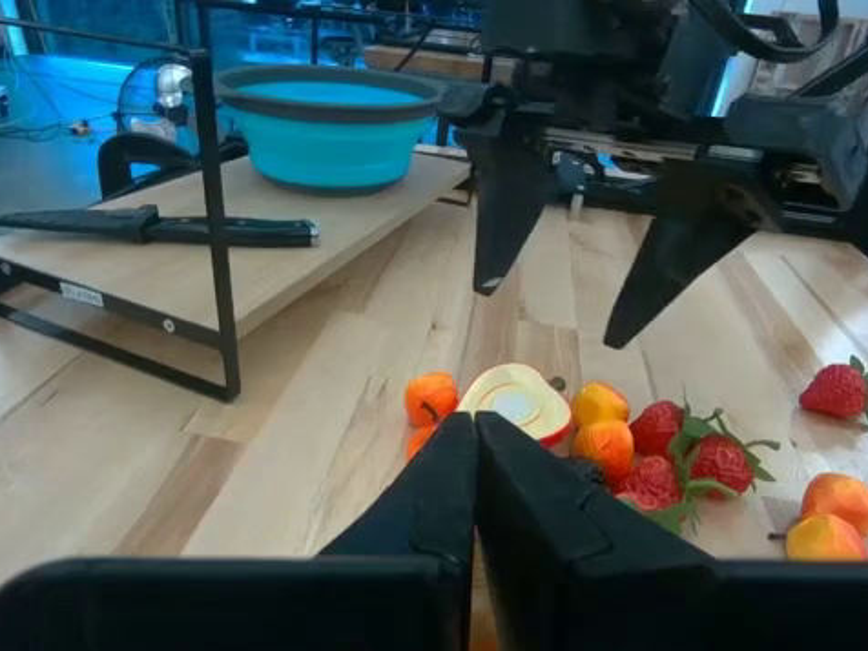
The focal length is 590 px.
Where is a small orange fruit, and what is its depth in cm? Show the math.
Location: (602, 445)
Opposite edges: (585, 426), (631, 468)
Size in the image = sqrt((631 - 585)^2 + (468 - 426)^2) = 62 px
Real size ≈ 3.0 cm
Distance = focal length * real size / size in the image = 590 * 3.0 / 62 = 28.5 cm
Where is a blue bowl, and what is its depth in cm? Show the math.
Location: (332, 121)
Opposite edges: (235, 121), (421, 136)
Size in the image = sqrt((421 - 235)^2 + (136 - 121)^2) = 187 px
Real size ≈ 15.2 cm
Distance = focal length * real size / size in the image = 590 * 15.2 / 187 = 48.0 cm
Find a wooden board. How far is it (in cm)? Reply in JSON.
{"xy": [157, 276], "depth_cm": 36.2}
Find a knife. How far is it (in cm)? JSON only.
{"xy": [134, 225], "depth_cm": 39.4}
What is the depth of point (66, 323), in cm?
39.2
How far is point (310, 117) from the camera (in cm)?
44.4
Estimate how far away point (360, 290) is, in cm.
46.6
